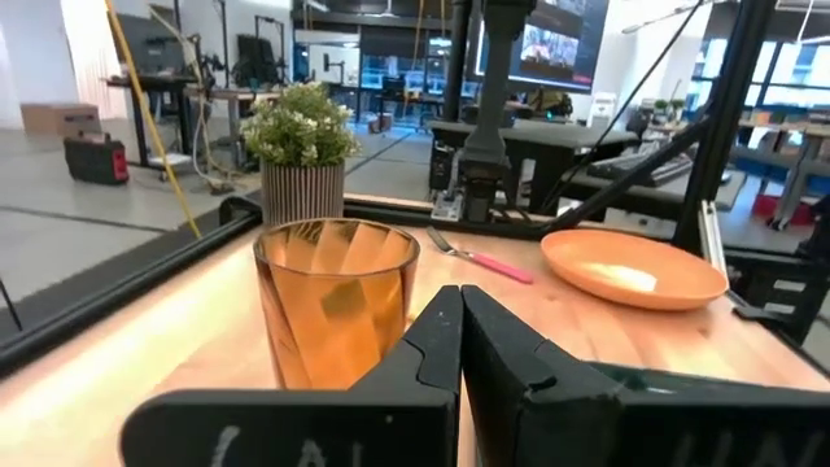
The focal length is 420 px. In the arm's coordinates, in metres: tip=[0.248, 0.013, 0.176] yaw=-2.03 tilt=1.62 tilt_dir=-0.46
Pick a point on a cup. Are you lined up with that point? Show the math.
Cup: at (335, 315)
Where the gripper would land if it went straight down: below the image
Gap right in the image ≈ -0.047 m
Gap up in the image ≈ 0.082 m
Image right, in the arm's axes = (cos(yaw), sin(yaw)) = (cos(-2.03), sin(-2.03)) = (-0.443, -0.896)
Image up, in the arm's axes = (-sin(yaw), cos(yaw)) = (0.896, -0.443)
Move = gap right × image right + gap up × image up = -0.047 × (-0.443, -0.896) + 0.082 × (0.896, -0.443) = (0.094, 0.006) m
Goal = tip + move = (0.248, 0.013) + (0.094, 0.006) = (0.342, 0.019) m
Length of the move = √(0.094² + 0.006²) = 0.094 m
Lined up (within 0.02 m)? 0.094 ≥ 0.02, so no
